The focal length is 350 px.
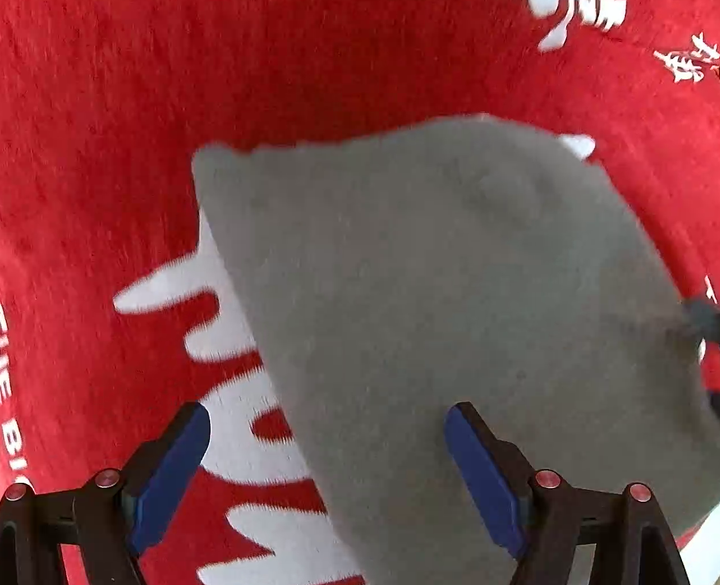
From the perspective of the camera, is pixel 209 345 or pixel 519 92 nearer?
pixel 209 345

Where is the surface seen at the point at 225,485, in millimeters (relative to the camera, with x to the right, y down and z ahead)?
(-66, 97, 149)

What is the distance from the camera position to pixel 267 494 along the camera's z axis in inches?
5.81

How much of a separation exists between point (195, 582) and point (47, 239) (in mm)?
236

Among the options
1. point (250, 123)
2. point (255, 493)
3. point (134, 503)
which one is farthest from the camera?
point (250, 123)

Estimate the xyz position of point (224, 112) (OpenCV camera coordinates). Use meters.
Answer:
(-0.071, -0.099, 0.165)

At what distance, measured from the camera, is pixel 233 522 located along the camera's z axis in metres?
0.142

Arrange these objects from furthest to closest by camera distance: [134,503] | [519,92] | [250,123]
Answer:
[519,92] → [250,123] → [134,503]

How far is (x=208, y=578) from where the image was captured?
0.434 ft

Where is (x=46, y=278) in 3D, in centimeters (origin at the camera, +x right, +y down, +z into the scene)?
(-22.6, -1.4, 18.3)

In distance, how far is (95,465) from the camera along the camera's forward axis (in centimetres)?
16.0

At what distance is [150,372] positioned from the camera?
0.174 metres

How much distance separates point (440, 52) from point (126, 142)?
19.3 centimetres

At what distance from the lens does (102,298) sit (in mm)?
184

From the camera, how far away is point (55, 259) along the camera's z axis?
0.583 feet

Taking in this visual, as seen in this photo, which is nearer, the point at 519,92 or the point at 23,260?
the point at 23,260

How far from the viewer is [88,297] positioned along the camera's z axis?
0.183m

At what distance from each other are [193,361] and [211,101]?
0.466 feet

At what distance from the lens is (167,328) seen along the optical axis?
180 mm

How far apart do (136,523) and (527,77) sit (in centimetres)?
33.0

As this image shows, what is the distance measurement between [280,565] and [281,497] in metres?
0.041

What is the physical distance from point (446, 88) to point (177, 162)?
0.176 metres
